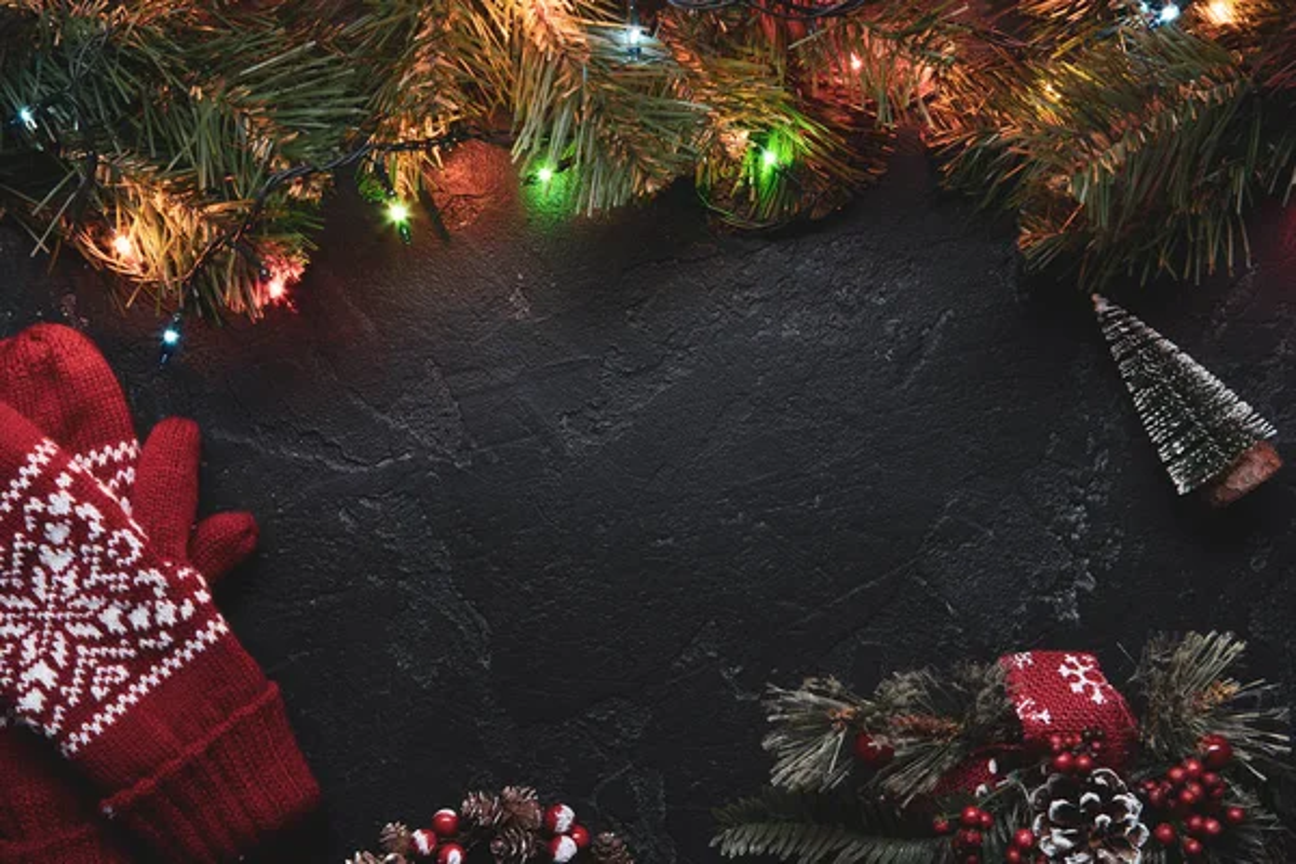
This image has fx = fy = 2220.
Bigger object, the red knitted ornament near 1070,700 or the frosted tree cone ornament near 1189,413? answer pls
frosted tree cone ornament
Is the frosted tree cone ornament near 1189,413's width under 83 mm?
Yep.
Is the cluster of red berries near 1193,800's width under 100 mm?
Yep.
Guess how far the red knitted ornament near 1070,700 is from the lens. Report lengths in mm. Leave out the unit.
990
